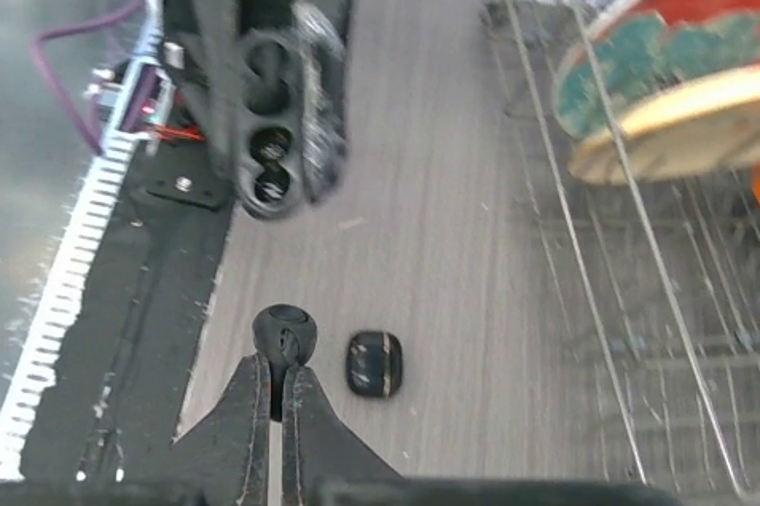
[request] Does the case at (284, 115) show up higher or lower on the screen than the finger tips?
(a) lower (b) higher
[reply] b
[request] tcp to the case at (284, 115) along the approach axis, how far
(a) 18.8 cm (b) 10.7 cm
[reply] b
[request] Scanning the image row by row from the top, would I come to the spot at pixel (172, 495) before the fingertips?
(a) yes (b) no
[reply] b
